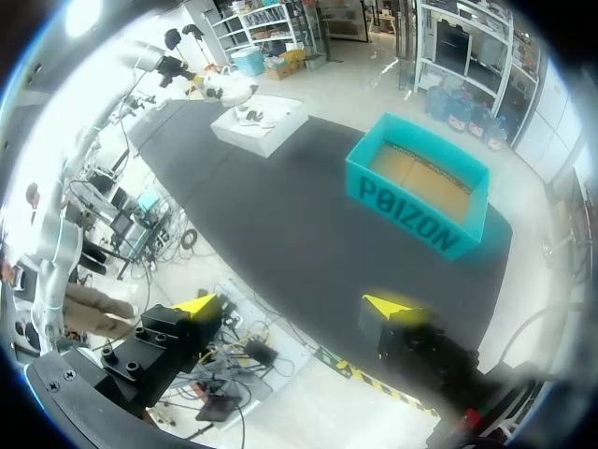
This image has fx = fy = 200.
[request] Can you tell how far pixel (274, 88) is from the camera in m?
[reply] 2.549 meters
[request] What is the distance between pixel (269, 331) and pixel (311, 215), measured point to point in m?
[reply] 0.851 meters
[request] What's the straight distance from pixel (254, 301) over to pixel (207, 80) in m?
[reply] 1.219 meters
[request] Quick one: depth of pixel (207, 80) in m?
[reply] 0.499 meters
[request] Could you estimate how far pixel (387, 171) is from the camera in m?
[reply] 0.596 meters
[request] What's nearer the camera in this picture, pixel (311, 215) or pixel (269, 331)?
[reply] Pixel (311, 215)
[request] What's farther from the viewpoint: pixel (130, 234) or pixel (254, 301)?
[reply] Pixel (130, 234)
